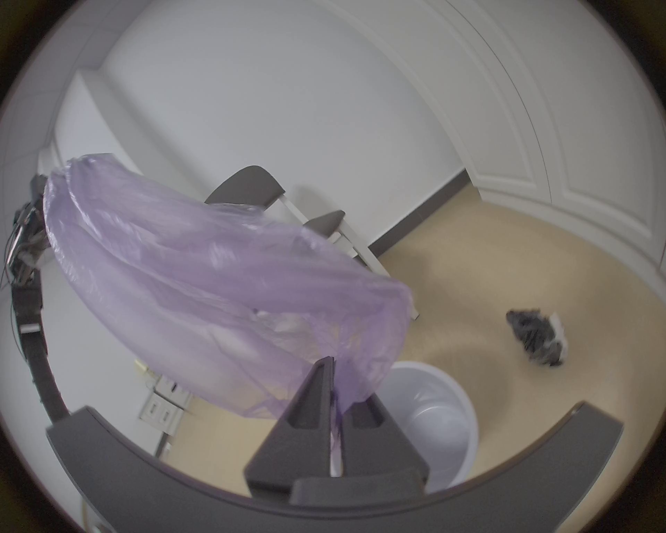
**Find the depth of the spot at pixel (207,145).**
70.6 centimeters

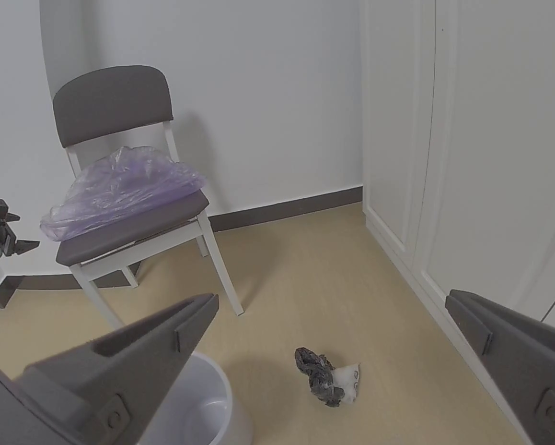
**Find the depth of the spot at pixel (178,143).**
101.1 centimeters

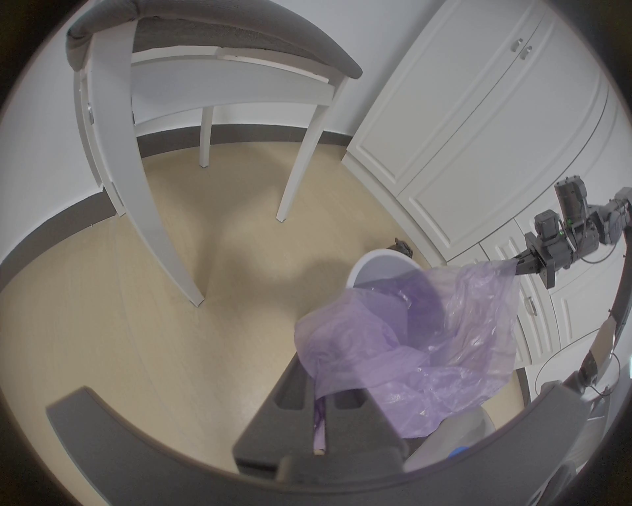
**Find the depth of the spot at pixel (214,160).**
55.1 centimeters

